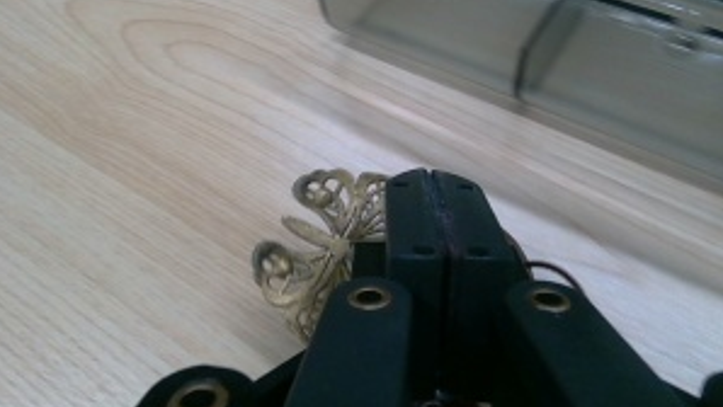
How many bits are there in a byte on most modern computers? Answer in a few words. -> Eight bits
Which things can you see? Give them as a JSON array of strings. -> ["gripper", "filigree ornament", "compartment box", "wood-grain surface"]
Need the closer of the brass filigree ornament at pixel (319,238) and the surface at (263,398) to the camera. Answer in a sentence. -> The surface at (263,398) is closer to the camera.
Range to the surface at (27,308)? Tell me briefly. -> Maybe 5.1 inches.
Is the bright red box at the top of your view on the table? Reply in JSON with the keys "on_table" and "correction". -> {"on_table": true, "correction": "The box is clear, not bright red."}
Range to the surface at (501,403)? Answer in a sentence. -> It's 2.9 inches away.
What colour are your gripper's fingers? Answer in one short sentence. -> My gripper's fingers are black.
